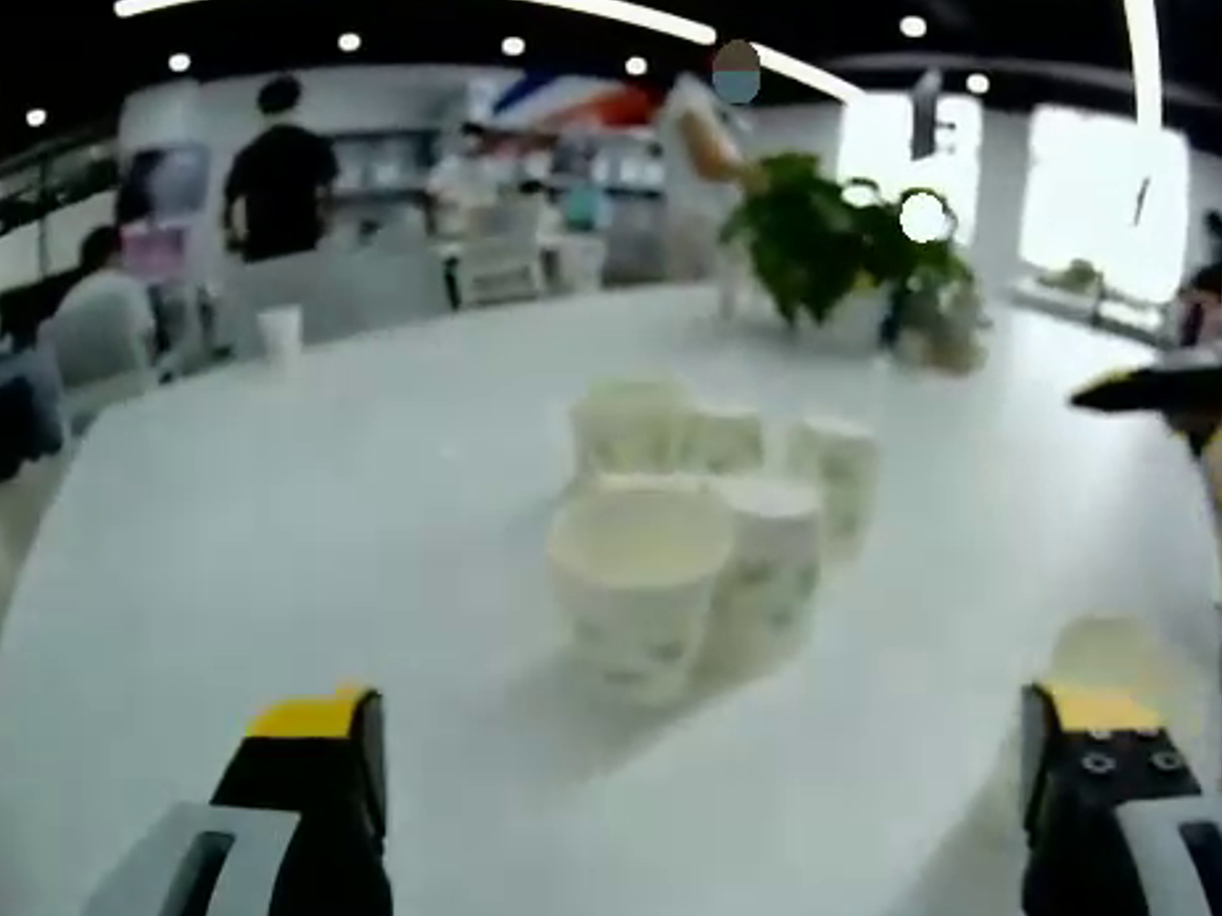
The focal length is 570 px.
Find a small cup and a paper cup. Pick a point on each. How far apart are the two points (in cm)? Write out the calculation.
Small cup: at (721, 434), depth: about 35.2 cm
Paper cup: at (769, 587), depth: about 24.3 cm
Offset in the image plane: about 7.2 cm
Depth offset = 35.2 - 24.3 = 10.9 cm
Straight-line distance = sqrt(offset in the image plane^2 + depth offset^2) = sqrt(7.2^2 + 10.9^2) = 13.1 cm
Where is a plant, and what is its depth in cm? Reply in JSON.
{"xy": [822, 236], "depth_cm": 75.2}
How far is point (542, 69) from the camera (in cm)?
512.5
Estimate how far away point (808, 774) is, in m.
0.207
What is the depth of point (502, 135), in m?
5.143
